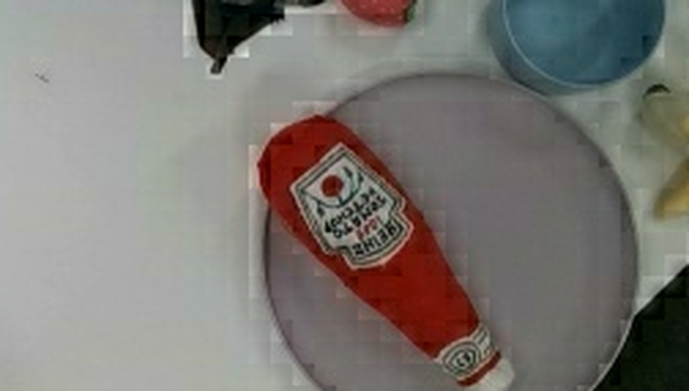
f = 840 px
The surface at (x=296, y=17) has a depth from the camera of 563 mm.
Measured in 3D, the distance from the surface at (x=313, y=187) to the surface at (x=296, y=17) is 134 mm.
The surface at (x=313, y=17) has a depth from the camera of 564 mm.
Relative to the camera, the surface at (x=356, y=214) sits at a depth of 497 mm.
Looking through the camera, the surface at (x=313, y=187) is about 494 mm away.
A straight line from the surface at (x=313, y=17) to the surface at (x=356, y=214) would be 149 mm long.
